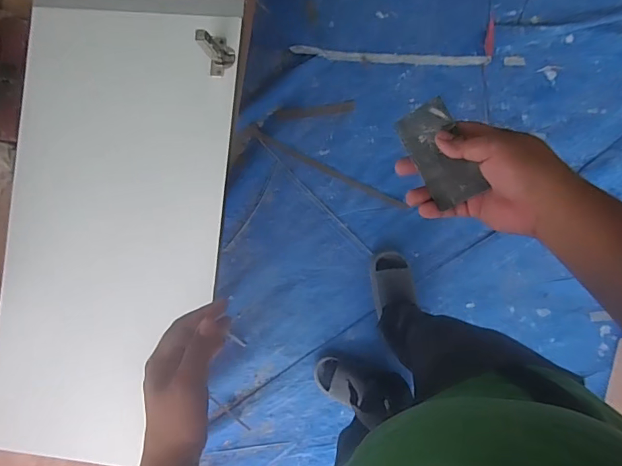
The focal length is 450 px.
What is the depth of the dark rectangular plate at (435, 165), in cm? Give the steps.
Opposite edges: (414, 109), (465, 202)
Actual size ≈ 10.2 cm
Size in the image = sqrt((465 - 414)^2 + (202 - 109)^2) = 106 px
Distance = focal length * actual size / size in the image = 450 * 10.2 / 106 = 43.3 cm
